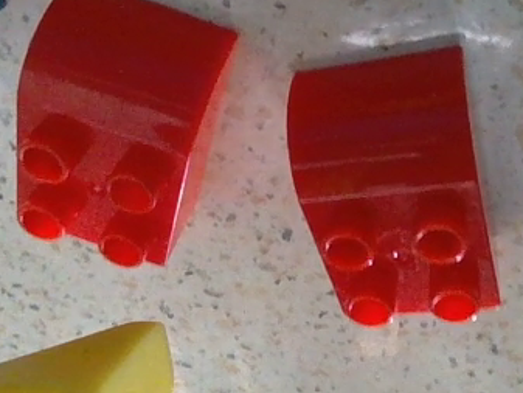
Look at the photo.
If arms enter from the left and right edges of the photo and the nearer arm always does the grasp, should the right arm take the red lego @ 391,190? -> Yes.
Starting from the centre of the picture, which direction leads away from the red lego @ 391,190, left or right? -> Left.
